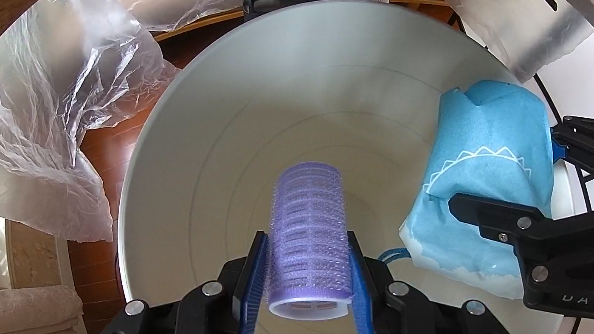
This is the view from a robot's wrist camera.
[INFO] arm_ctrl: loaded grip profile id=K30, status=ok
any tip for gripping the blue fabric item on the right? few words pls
Grip firmly; it's soft and deforms.
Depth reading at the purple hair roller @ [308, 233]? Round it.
11 centimeters.
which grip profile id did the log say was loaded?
The log says grip profile K30 was loaded.
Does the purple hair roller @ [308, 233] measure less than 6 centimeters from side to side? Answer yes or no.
Yes.
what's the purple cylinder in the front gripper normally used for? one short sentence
It's a hair roller, used to curl hair or give it volume.
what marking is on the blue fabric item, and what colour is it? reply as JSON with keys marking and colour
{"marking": "zigzag along a curved line", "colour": "white"}
